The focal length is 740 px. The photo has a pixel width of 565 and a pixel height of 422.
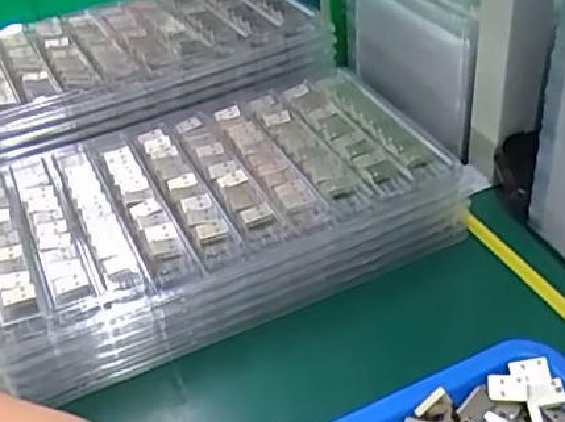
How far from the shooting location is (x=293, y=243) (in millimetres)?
422

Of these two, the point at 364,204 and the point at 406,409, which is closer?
the point at 406,409

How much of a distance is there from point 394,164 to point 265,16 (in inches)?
6.80

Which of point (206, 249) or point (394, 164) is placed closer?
point (206, 249)

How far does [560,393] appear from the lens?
1.167 ft

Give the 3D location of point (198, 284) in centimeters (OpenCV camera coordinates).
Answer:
(-4.6, 4.0, 40.1)

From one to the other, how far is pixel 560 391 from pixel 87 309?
0.241 m

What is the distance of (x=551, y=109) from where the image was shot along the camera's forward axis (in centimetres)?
42.1

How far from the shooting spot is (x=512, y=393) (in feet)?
1.177

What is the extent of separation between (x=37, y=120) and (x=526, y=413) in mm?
349

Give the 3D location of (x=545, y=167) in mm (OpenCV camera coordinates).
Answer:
(156, -26, 440)

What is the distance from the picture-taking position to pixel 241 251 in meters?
0.415

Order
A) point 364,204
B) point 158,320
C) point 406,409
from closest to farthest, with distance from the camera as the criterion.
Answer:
point 406,409 < point 158,320 < point 364,204

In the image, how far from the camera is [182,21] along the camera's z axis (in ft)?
1.870

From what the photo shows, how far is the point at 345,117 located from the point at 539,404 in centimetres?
23.0

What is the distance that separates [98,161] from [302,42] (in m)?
0.177

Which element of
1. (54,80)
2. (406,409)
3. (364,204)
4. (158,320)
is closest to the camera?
(406,409)

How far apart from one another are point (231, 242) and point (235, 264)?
1.7cm

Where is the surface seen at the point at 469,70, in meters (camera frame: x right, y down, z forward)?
(0.125, -0.094, 0.496)

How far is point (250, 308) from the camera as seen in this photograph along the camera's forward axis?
423mm

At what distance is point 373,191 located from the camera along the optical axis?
1.471ft

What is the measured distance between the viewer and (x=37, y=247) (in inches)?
16.65

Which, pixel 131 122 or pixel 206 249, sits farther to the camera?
pixel 131 122
